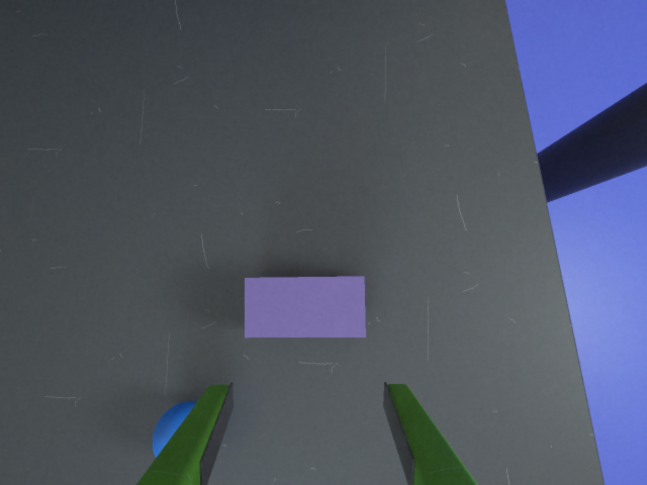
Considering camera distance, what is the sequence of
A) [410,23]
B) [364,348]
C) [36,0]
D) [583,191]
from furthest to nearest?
[583,191], [36,0], [410,23], [364,348]

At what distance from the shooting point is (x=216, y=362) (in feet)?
0.916

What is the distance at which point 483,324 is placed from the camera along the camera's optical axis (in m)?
0.270

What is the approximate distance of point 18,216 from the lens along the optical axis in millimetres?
299

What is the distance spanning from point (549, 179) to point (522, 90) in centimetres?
39.3

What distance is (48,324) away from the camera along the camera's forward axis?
289mm

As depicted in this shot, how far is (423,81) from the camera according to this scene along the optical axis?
0.289m

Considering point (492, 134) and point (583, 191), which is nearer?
point (492, 134)

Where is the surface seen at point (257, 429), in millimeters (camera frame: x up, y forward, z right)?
(-136, 273, -48)

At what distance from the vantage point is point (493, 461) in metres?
0.262

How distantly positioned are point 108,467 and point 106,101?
0.280 meters

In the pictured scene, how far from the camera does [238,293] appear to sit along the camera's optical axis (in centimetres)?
28.3

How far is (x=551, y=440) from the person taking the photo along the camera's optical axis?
26.1 cm

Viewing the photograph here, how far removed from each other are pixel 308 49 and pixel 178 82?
10.7 cm

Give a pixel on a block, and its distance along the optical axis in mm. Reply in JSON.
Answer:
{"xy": [304, 307], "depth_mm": 239}

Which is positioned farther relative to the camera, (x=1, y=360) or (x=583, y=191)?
(x=583, y=191)

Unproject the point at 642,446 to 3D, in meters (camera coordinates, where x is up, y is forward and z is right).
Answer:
(-0.482, 0.894, 0.755)

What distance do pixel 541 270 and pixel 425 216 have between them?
90 millimetres
